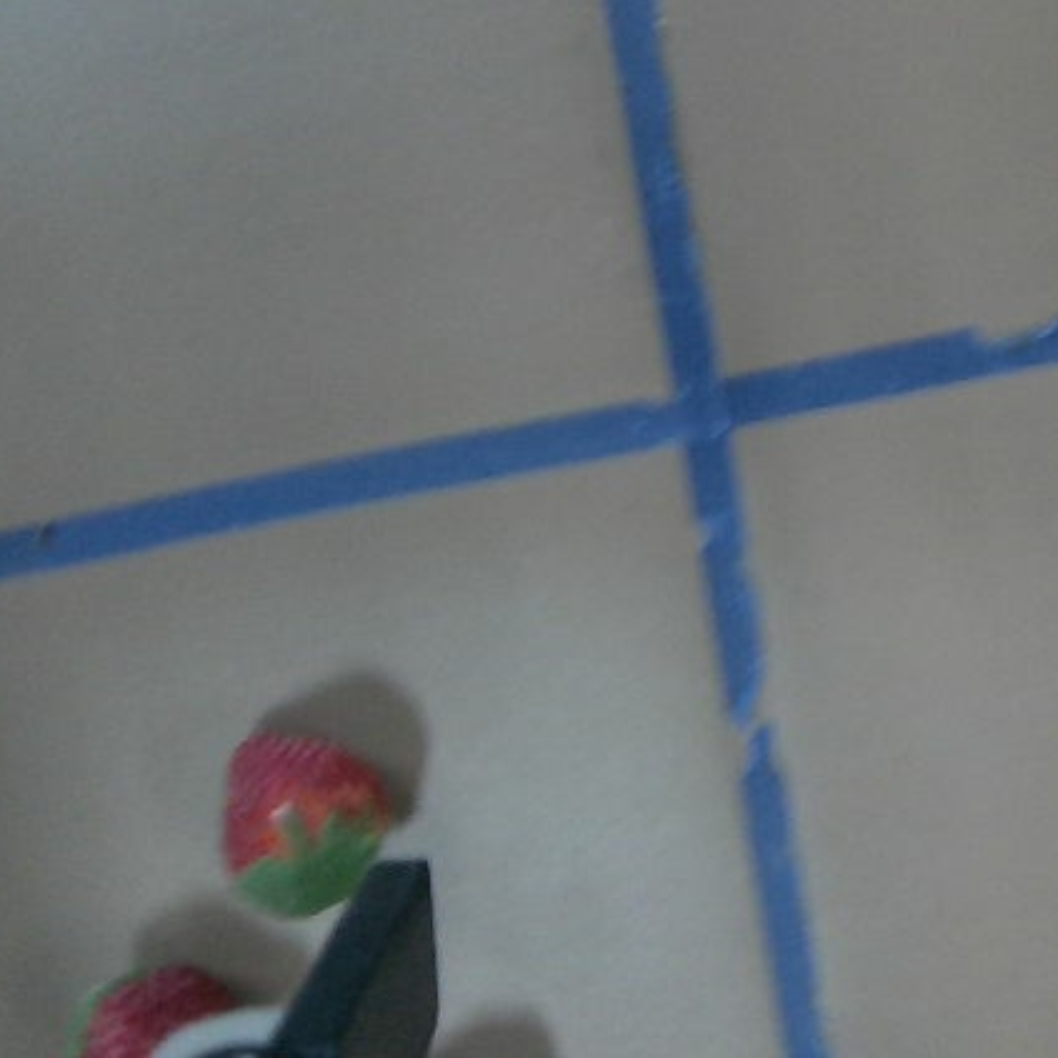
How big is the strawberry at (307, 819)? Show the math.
Physical size ≈ 3.4 cm
Edges: (299, 914), (315, 738)
Apparent size = √((315 - 299)² + (914 - 738)²) = 177 px
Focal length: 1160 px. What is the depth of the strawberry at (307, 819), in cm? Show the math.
Depth = focal length × physical size / apparent size = 1160 × 3.4 / 177 = 22.3 cm
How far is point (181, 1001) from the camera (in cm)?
24.1
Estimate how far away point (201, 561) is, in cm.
23.9
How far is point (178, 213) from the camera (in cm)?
22.8
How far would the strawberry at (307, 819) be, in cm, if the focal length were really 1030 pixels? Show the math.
Depth = focal length × physical size / apparent size = 1030 × 3.4 / 177 = 19.8 cm
